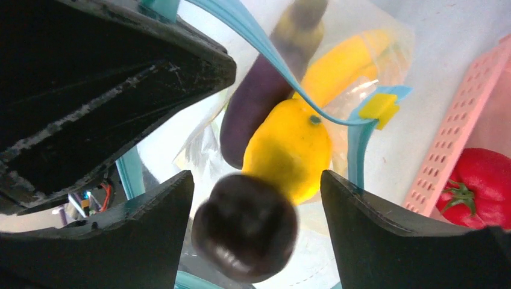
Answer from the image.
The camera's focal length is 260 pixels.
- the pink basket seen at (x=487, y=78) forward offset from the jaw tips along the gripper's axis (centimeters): 11.0
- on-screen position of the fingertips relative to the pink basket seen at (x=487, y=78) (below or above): below
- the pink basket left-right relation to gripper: right
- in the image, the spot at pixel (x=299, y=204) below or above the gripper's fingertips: below
